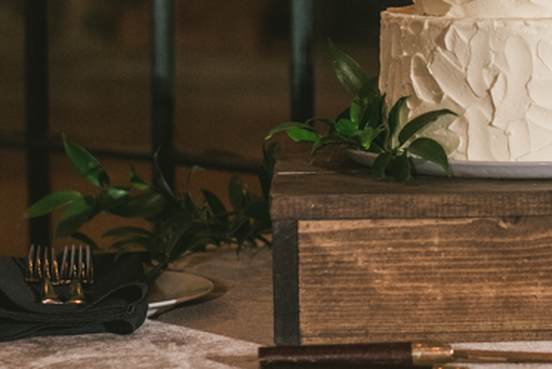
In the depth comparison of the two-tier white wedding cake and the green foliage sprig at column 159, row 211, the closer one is the two-tier white wedding cake.
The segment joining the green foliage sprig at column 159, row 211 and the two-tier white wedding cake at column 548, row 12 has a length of 52 centimetres.
